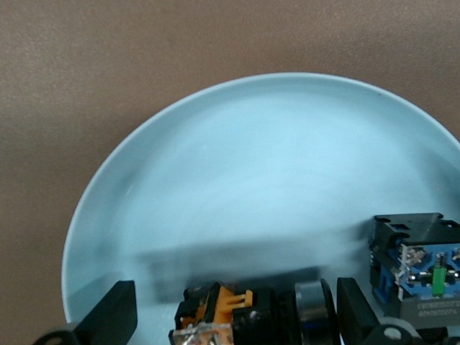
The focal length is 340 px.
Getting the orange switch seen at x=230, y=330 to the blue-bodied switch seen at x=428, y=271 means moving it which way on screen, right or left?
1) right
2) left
1
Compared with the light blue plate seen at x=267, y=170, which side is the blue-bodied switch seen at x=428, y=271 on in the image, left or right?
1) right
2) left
1
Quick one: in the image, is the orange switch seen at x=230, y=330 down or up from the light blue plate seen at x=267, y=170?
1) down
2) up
1
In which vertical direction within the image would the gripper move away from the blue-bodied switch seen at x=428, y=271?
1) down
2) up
1
